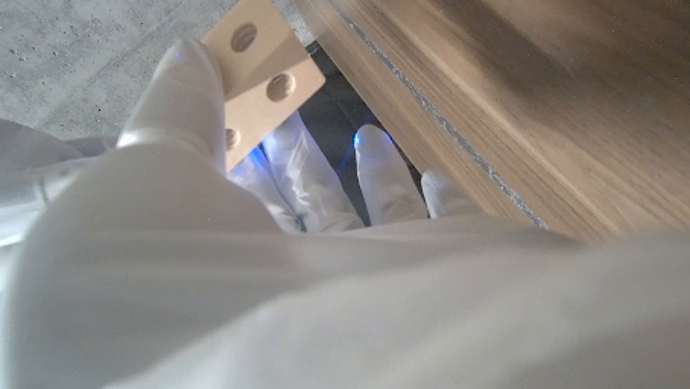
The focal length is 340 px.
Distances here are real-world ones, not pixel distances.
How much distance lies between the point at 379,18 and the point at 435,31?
4.37 inches

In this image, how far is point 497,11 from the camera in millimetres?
173

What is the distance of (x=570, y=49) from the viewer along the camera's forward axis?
0.476 feet

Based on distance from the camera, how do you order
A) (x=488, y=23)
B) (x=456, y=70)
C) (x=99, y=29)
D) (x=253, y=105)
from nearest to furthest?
(x=253, y=105)
(x=488, y=23)
(x=456, y=70)
(x=99, y=29)

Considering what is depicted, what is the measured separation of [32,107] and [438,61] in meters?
0.818

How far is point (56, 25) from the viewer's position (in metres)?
0.605

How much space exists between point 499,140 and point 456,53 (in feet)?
0.214

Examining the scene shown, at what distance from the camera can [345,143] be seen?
2.273 feet

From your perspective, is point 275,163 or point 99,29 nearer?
point 275,163

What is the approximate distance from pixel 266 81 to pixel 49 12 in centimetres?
72.1

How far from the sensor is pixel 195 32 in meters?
0.728

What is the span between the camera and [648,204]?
0.512 ft

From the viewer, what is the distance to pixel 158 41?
705 mm

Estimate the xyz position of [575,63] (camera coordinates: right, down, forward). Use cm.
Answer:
(9.7, -5.1, 14.7)

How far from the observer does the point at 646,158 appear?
0.142m

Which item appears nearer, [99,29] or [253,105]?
[253,105]

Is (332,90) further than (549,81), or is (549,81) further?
(332,90)

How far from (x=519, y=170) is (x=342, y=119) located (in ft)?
1.640

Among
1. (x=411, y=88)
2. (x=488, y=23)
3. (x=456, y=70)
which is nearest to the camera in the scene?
(x=488, y=23)

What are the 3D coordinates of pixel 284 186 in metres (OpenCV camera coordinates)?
(-0.025, -0.003, 0.139)

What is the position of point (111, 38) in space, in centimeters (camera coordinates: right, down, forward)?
(-45.9, -28.0, 66.0)

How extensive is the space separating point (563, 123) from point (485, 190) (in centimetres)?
17.0

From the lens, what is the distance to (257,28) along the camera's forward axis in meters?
0.122
